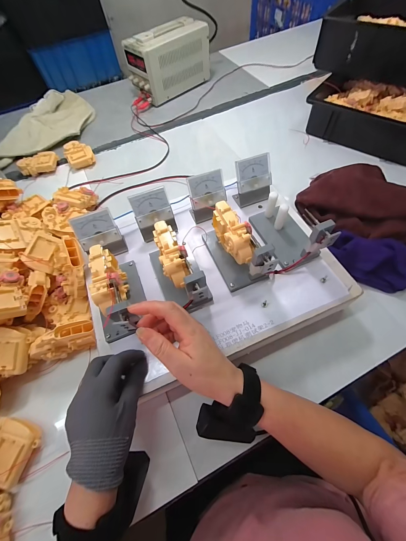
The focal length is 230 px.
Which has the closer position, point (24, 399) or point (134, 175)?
point (24, 399)

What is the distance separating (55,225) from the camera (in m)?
0.443

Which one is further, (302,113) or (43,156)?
(302,113)

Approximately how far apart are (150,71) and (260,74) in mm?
418

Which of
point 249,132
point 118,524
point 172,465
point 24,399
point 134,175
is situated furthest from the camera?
point 249,132

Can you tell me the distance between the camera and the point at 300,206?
0.489m

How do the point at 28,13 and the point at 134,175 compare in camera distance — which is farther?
the point at 28,13

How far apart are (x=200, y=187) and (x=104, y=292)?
0.773ft

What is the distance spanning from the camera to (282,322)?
0.333 meters

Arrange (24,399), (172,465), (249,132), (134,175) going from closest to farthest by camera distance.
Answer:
1. (172,465)
2. (24,399)
3. (134,175)
4. (249,132)

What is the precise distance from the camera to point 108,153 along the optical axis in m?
0.664

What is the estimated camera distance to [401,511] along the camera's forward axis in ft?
0.687

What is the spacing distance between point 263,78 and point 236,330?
943 mm

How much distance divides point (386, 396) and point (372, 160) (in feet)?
2.343

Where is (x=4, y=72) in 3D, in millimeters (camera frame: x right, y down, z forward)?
(-1082, -1078, 1242)

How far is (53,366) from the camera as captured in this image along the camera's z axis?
382 mm

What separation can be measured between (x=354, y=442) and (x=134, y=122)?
0.903 metres

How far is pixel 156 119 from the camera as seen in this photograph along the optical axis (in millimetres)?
734

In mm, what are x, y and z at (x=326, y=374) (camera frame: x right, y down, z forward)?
(195, 164, 361)

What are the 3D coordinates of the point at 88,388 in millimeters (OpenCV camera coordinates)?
(-132, 136, 264)

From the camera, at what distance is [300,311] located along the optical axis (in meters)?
0.339

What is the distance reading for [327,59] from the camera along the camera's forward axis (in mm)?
605

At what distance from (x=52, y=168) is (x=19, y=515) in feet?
2.287
